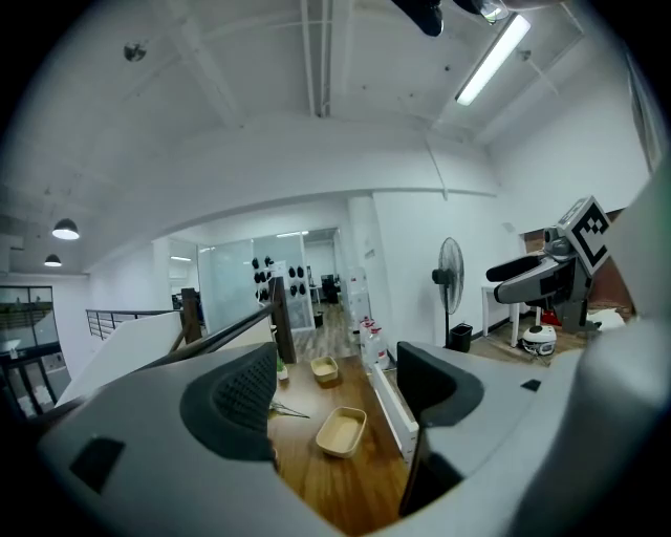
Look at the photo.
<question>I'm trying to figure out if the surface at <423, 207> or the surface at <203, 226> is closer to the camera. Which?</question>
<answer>The surface at <423, 207></answer>
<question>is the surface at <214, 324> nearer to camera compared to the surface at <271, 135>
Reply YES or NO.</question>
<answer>NO</answer>
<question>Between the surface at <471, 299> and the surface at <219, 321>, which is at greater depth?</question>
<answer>The surface at <219, 321></answer>
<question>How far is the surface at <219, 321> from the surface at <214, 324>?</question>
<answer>About 0.5 feet</answer>
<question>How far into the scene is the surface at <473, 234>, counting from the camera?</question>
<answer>About 5.9 feet</answer>
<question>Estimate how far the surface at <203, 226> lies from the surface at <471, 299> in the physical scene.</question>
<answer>About 18.2 feet</answer>
